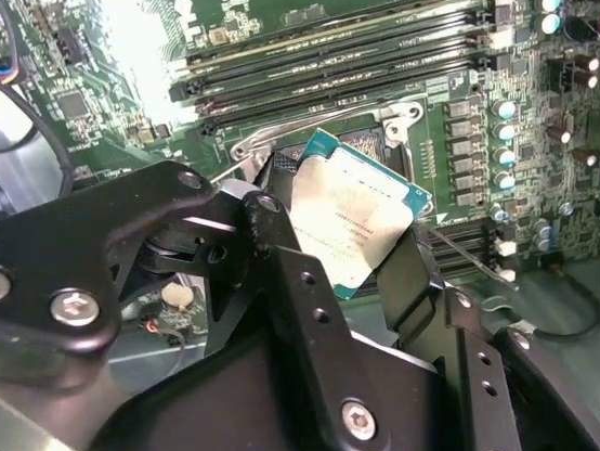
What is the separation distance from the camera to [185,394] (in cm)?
6.3

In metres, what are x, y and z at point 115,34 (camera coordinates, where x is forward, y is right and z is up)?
(0.206, -0.087, 0.091)

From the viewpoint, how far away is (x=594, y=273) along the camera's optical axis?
10.04 inches

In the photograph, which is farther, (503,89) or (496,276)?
(496,276)

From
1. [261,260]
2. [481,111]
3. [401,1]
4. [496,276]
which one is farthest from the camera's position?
[496,276]

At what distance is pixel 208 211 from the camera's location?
0.361 feet

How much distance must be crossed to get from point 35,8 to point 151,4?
53 mm

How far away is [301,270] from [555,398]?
6.7 cm

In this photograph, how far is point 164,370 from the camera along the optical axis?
282 mm

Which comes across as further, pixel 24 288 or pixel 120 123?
pixel 120 123

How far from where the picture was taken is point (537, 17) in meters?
0.196

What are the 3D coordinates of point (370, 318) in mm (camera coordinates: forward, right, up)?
(278, 46, -60)

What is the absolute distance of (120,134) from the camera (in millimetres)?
230

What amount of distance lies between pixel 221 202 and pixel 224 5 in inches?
4.98

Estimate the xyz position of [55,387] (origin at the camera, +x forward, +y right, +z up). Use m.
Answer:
(0.061, -0.035, -0.023)

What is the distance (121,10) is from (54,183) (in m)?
0.113

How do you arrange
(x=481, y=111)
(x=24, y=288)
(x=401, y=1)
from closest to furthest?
(x=24, y=288)
(x=401, y=1)
(x=481, y=111)

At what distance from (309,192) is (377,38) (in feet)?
0.345

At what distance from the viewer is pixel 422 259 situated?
0.135 m

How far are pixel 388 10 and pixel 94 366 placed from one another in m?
0.195

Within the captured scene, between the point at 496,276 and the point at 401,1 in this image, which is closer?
the point at 401,1

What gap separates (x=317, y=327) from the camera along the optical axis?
0.253 feet

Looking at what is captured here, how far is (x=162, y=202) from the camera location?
0.097 meters
